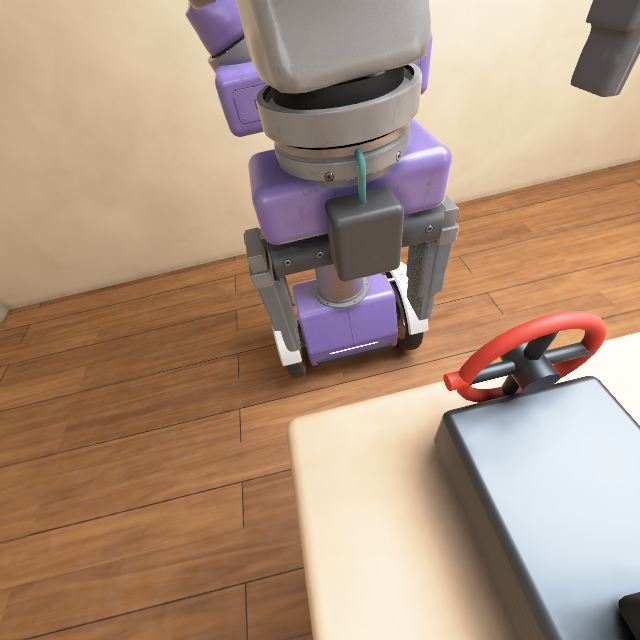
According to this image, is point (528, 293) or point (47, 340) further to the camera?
point (47, 340)

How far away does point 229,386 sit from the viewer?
1378 mm

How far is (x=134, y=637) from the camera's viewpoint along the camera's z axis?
2.952 ft

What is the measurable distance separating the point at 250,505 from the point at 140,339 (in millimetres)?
1023

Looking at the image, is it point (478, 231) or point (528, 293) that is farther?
point (478, 231)

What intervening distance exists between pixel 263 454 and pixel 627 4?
1258mm

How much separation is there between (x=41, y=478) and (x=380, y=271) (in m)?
1.666

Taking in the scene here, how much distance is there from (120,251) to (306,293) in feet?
4.215

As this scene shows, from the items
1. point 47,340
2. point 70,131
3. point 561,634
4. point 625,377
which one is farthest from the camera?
point 47,340

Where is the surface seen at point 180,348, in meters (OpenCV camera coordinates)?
(-0.677, 0.138, 1.553)

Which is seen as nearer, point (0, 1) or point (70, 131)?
point (0, 1)

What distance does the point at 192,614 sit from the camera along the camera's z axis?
2.999 ft

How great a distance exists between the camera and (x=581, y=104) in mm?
1681

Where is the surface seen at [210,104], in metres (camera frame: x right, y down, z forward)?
(-0.469, -0.924, 1.372)

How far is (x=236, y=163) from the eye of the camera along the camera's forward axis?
61.75 inches

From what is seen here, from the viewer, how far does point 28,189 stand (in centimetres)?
147.8

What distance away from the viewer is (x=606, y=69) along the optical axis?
0.170 meters

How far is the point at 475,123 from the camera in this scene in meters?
1.648

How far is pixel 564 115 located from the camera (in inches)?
67.22

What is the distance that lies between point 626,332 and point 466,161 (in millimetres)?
1145

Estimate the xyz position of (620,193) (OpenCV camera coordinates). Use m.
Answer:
(1.720, -0.724, 1.831)

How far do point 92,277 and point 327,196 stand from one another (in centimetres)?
220.3

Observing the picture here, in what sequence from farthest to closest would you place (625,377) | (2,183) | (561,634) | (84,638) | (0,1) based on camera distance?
1. (2,183)
2. (0,1)
3. (84,638)
4. (625,377)
5. (561,634)
